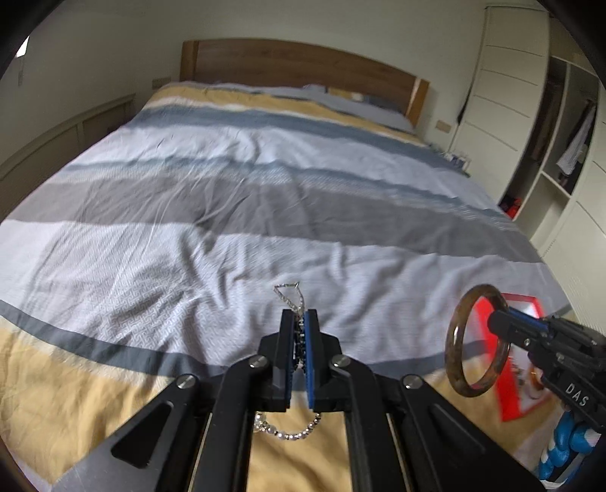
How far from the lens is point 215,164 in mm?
456

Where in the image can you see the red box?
[508,401]

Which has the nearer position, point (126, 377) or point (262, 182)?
point (126, 377)

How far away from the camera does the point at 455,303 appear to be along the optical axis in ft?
0.96

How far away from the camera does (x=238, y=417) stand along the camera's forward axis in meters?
0.05

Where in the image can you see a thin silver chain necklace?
(290, 293)

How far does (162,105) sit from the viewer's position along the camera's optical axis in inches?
33.06

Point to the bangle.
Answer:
(460, 341)

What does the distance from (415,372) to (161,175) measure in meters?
0.53

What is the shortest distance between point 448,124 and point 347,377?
2.34 metres

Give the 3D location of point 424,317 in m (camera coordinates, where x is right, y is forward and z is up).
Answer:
(0.164, 0.268, -0.083)

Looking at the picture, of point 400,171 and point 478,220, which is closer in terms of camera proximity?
point 478,220

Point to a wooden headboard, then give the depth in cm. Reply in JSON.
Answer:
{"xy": [295, 64], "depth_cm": 121.2}

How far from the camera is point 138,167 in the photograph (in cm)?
41.3

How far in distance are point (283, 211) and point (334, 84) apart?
1.51 metres

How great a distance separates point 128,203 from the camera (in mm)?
313

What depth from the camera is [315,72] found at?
125.6 centimetres

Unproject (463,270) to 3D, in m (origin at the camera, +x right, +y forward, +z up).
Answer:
(0.300, 0.351, -0.028)

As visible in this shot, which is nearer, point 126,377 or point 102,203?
point 126,377

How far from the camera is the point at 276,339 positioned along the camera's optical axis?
0.10 meters

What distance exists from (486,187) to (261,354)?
200.2cm
